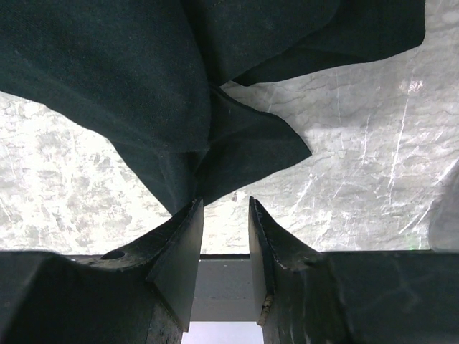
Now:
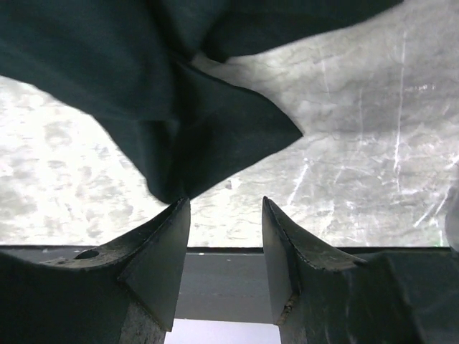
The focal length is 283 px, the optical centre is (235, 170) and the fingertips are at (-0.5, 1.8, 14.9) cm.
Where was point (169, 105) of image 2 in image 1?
[206, 136]
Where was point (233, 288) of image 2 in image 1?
[227, 291]
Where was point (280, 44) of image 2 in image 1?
[305, 73]
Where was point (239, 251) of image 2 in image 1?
[236, 257]
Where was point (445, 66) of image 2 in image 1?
[443, 99]
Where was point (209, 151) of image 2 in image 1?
[220, 167]
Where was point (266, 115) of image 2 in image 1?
[281, 135]
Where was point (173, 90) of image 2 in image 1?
[211, 120]
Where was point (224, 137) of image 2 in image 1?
[236, 154]
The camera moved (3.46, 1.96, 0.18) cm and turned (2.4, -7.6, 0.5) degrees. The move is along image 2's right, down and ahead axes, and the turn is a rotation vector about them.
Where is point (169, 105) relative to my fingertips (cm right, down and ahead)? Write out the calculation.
Same point in image 1: (206, 136)
Lens distortion: small
Corrected for the turn = (206, 136) rotated by (-2.4, 7.6, -0.5) degrees = (243, 148)
Shift in x = 243 - 169 = 74 px
Pixels from centre = 243 - 235 = 8 px
Depth = (focal length · move right - pixels from centre · move ahead) / shift = (283 · 3.46 - 8 · 0.18) / 74 = (979.18 - 1.44) / 74 = 977.74 / 74 = 13.2 cm
Right of the camera = (x - centre x) · depth / focal length = (169 - 235) · 13.2 / 283 = -3.1 cm
Down from the camera = (y - centre y) · depth / focal length = (105 - 170) · 13.2 / 283 = -3.0 cm
From the fingertips = (right, down, depth) - fingertips = (-3.1, -3.0, 13.2) - (-0.5, 1.8, 14.9) = (-2.6, -4.8, -1.7) cm
Would the fingertips close on that exact spot? no
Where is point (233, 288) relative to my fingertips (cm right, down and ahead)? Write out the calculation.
Same point in image 1: (227, 291)
Lens distortion: small
Corrected for the turn = (227, 291) rotated by (-2.4, 7.6, -0.5) degrees = (266, 306)
Shift in x = 266 - 233 = 33 px
Pixels from centre = 266 - 235 = 31 px
Depth = (focal length · move right - pixels from centre · move ahead) / shift = (283 · 3.46 - 31 · 0.18) / 33 = (979.18 - 5.58) / 33 = 973.6 / 33 = 29.5 cm
Right of the camera = (x - centre x) · depth / focal length = (233 - 235) · 29.5 / 283 = -0.2 cm
Down from the camera = (y - centre y) · depth / focal length = (288 - 170) · 29.5 / 283 = 12.3 cm
From the fingertips = (right, down, depth) - fingertips = (-0.2, 12.3, 29.5) - (-0.5, 1.8, 14.9) = (0.3, 10.5, 14.6) cm
Would the fingertips close on that exact spot? no
